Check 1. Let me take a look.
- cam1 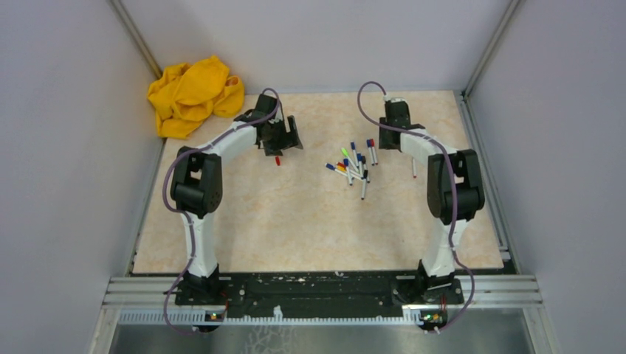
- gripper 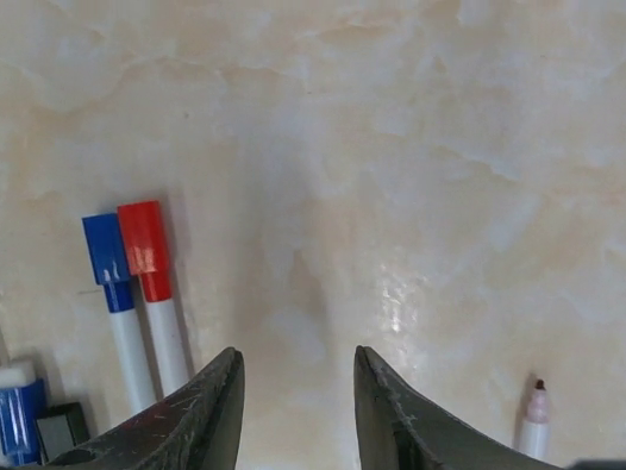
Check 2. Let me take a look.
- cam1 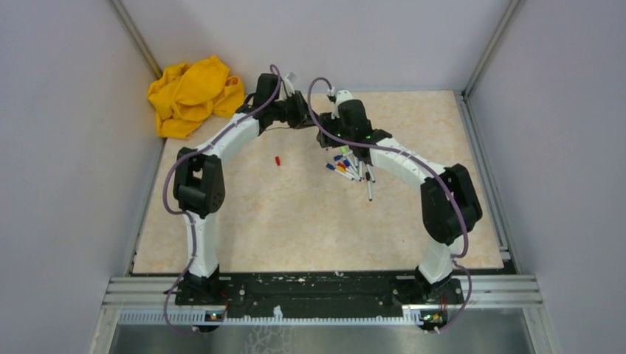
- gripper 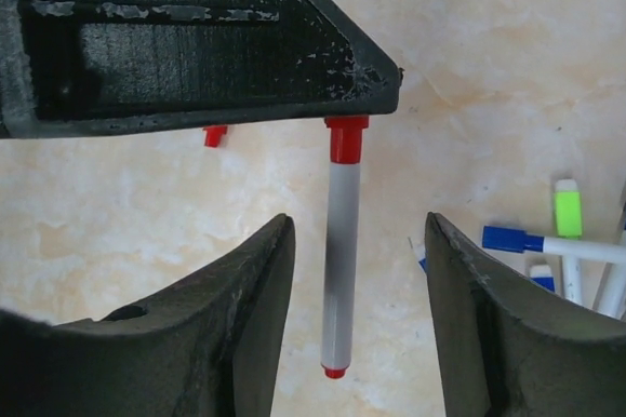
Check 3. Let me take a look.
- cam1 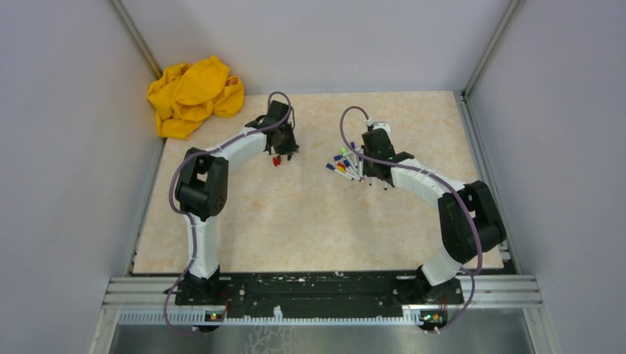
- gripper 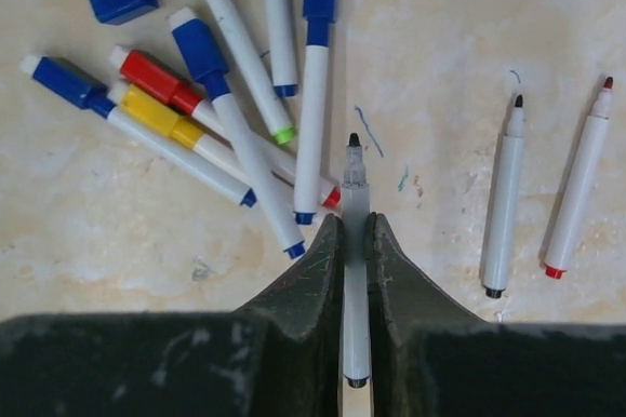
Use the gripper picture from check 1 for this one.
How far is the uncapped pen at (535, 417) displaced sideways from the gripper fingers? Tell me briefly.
Should be 9.0 centimeters right.

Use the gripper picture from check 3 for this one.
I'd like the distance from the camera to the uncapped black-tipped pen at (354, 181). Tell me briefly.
Looks like 13.9 centimeters.

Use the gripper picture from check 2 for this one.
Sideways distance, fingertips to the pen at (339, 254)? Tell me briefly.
About 0.5 centimeters left, I think.

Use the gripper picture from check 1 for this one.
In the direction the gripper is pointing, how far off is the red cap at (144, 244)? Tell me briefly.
I'd say 3.9 centimeters.

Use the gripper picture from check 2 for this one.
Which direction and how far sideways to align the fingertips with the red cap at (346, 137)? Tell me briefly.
Around 0.3 centimeters left.

